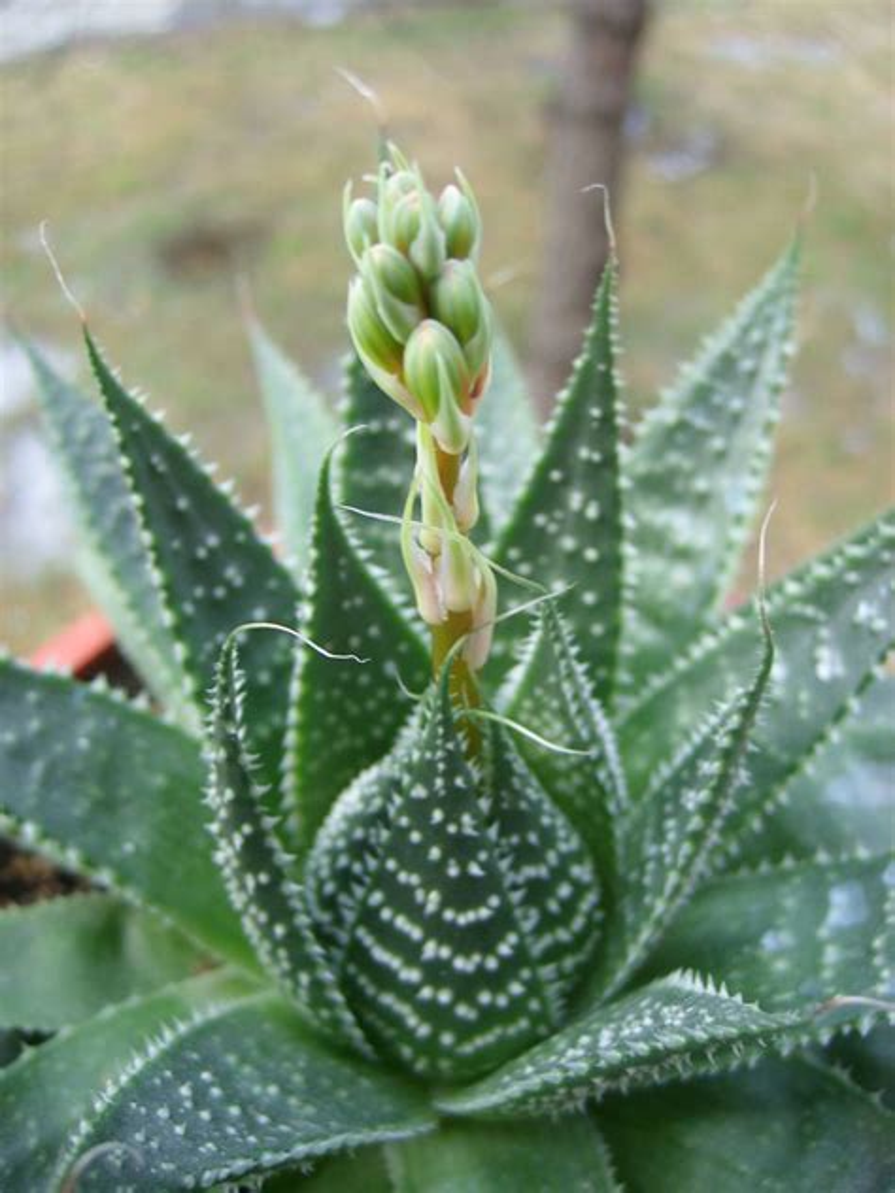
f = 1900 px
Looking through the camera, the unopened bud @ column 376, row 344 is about 7.8 inches away.
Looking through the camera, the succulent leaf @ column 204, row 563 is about 10.4 inches away.
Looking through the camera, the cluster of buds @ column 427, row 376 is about 7.6 inches away.
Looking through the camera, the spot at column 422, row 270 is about 7.6 inches away.
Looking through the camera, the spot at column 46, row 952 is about 11.2 inches away.
